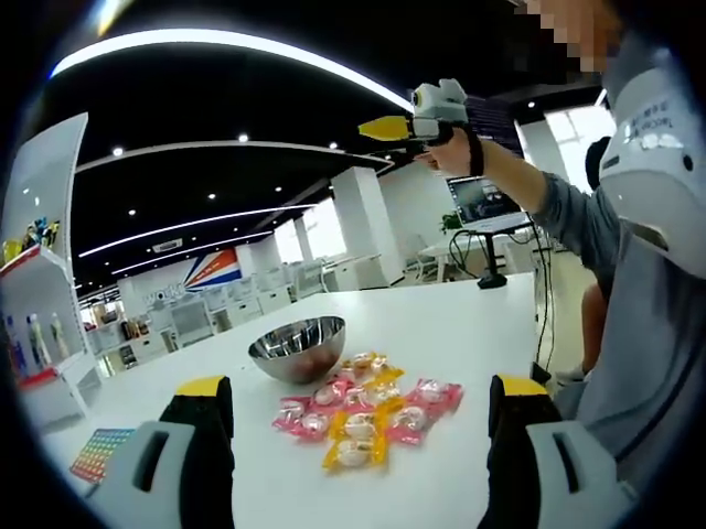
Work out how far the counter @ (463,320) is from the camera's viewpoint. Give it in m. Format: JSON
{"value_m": 0.5}

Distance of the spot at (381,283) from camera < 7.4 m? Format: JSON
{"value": true}

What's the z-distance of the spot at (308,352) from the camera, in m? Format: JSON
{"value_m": 0.3}

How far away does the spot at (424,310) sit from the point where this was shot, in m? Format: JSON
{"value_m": 0.6}

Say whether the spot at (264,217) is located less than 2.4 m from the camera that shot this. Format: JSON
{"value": false}

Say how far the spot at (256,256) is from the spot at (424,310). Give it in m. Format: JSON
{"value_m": 6.5}

